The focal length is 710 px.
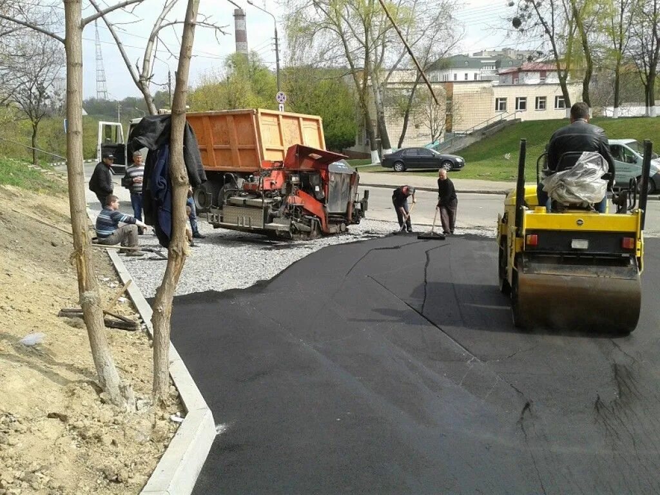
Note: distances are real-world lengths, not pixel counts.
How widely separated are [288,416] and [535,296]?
2.95 m

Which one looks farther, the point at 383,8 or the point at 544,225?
the point at 544,225

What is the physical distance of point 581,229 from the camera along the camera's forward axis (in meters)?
6.71

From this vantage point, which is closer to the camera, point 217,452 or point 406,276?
point 217,452

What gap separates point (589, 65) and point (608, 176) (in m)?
40.1

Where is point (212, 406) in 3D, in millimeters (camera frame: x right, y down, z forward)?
(-856, 1156, 5195)

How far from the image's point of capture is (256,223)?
530 inches

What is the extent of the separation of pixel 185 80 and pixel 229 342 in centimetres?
295

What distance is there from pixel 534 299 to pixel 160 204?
3636 millimetres

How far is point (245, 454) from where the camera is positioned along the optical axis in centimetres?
444

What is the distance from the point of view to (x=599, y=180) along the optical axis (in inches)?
269

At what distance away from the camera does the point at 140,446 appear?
4.30 meters

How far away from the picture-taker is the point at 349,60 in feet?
144

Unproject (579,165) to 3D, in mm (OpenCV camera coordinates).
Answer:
(2391, -781, 6836)

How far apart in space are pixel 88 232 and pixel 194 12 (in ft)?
5.02

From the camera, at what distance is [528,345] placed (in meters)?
6.68

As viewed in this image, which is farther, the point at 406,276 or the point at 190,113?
the point at 190,113

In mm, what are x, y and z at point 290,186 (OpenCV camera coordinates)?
(-768, -1180, 13828)

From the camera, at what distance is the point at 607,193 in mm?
7156

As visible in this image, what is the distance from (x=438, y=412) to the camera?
16.7 ft

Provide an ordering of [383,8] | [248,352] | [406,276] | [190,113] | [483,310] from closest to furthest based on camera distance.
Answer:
[383,8] → [248,352] → [483,310] → [406,276] → [190,113]

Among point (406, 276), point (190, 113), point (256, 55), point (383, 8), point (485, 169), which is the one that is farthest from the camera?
point (256, 55)

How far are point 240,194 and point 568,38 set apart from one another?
120 feet
